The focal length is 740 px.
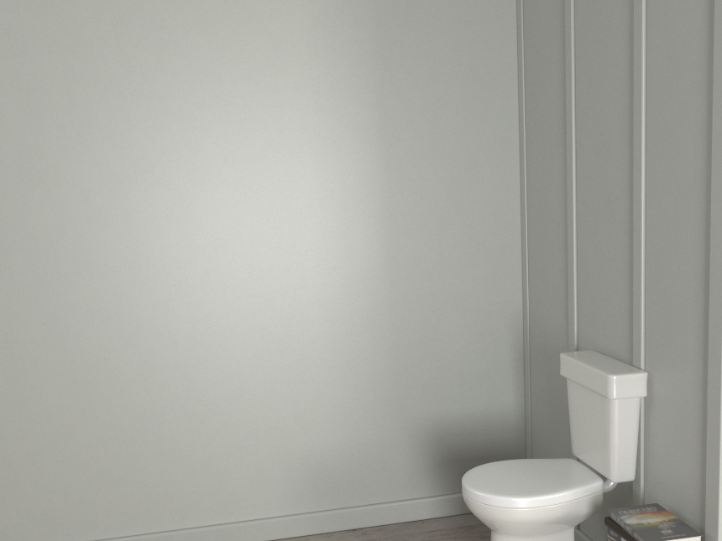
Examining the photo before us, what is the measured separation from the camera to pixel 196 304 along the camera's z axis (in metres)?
2.74

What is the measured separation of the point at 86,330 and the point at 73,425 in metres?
0.36

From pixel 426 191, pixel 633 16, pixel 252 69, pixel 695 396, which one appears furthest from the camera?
pixel 426 191

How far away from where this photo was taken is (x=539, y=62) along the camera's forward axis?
9.02 feet

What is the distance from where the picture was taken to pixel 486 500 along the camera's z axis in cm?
220

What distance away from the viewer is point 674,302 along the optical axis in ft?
6.74

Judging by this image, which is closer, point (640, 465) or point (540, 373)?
point (640, 465)

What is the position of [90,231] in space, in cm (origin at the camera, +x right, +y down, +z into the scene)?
(-97, -14, 264)

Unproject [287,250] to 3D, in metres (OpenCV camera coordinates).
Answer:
(-0.28, -0.08, 2.79)

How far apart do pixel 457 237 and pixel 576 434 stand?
2.94ft

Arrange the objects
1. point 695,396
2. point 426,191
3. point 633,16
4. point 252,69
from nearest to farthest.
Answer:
point 695,396, point 633,16, point 252,69, point 426,191

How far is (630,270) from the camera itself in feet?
7.39

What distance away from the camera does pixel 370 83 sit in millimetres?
2799

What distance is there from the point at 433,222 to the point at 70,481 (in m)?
1.69

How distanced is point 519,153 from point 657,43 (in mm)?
921

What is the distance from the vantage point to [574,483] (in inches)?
88.6

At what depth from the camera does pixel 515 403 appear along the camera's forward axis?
305cm

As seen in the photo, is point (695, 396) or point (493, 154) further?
point (493, 154)

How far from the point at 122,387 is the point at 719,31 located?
2.19 m

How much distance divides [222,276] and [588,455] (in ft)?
4.65

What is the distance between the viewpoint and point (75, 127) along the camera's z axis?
2.59 metres

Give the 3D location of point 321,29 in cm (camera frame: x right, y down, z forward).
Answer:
(-14, -88, 274)
